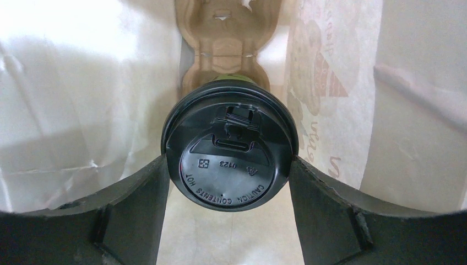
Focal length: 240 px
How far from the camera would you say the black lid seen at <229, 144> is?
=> 14 centimetres
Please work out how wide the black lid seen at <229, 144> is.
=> 8 centimetres
